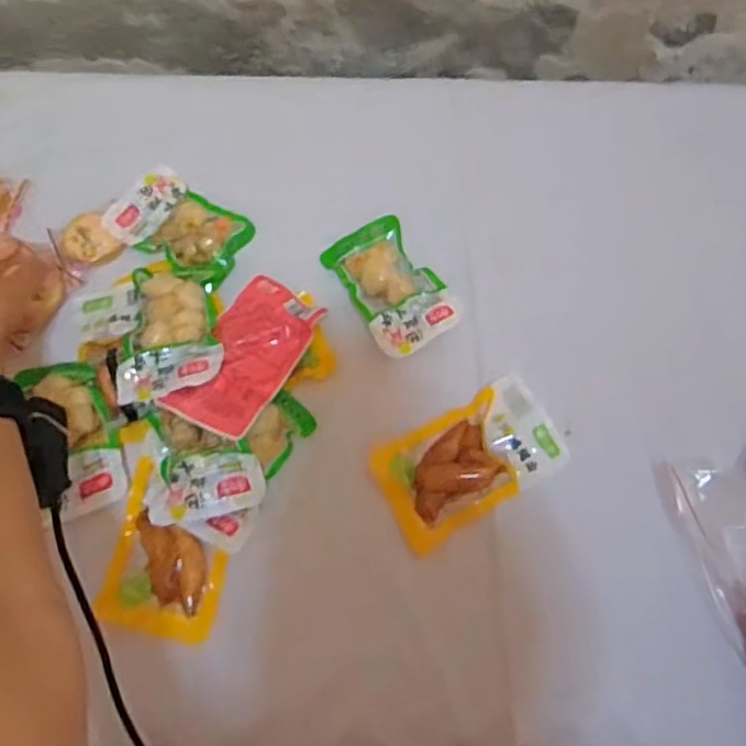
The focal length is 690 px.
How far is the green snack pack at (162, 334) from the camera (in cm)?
54.0
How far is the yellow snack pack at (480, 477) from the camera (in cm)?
51.4
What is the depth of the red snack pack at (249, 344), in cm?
53.0
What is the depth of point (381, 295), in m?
0.564
